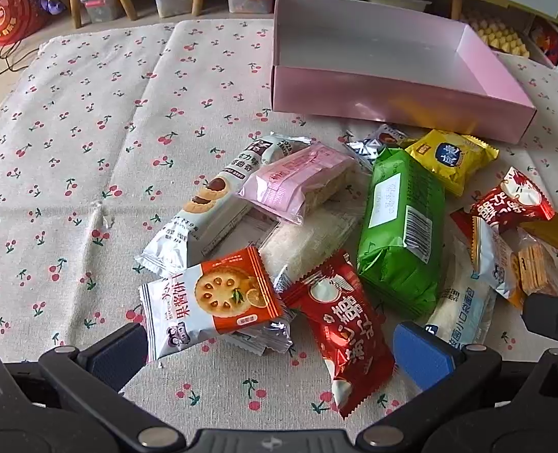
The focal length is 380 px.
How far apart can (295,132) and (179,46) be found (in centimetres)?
19.7

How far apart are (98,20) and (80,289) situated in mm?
1245

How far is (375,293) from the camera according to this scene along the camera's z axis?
0.215m

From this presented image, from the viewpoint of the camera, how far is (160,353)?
0.178m

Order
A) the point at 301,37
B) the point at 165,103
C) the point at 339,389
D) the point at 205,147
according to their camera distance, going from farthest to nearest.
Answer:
the point at 301,37, the point at 165,103, the point at 205,147, the point at 339,389

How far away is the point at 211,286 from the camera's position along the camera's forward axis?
0.640ft

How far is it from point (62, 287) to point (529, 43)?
1.694 metres

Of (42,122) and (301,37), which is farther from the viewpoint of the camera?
(301,37)

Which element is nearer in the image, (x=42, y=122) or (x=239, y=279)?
(x=239, y=279)

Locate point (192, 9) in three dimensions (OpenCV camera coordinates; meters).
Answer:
(-0.273, -0.702, 1.070)

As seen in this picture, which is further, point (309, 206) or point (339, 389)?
point (309, 206)

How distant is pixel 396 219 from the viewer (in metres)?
0.216

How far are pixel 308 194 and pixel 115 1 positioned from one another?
48.29 inches

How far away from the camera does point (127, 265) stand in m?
0.240

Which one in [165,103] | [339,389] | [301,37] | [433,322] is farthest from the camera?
[301,37]

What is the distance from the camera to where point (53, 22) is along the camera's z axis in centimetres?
110.4

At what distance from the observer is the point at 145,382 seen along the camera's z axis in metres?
0.197

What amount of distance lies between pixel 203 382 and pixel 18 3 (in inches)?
58.40

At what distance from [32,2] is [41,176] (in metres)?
1.264

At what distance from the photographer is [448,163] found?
0.276m

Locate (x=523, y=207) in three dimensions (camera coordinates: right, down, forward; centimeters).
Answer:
(18.3, -1.5, 24.2)

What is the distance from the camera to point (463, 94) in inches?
11.12

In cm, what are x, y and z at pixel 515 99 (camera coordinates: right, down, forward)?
(23.9, -13.0, 31.8)
